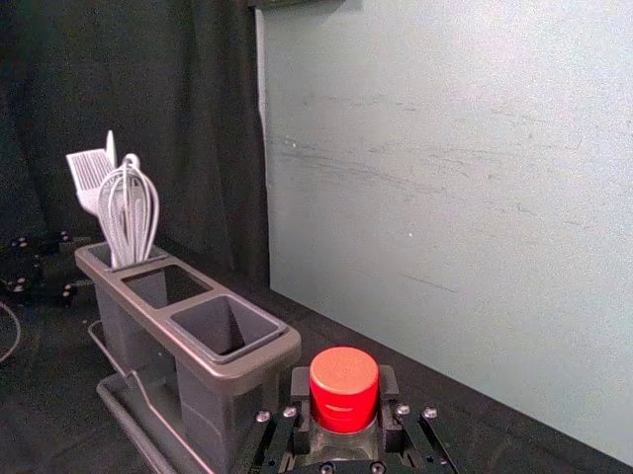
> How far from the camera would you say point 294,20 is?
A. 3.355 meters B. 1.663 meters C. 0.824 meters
C. 0.824 meters
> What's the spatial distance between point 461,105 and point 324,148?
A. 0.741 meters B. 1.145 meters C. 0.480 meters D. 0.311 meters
D. 0.311 meters
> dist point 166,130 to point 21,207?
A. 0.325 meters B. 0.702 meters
A. 0.325 meters
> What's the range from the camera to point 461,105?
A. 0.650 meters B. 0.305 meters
A. 0.650 meters
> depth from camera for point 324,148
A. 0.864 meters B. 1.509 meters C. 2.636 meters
A. 0.864 meters
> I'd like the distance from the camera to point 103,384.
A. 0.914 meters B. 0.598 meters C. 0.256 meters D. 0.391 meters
D. 0.391 meters
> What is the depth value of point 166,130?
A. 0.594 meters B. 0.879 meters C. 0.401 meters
B. 0.879 meters
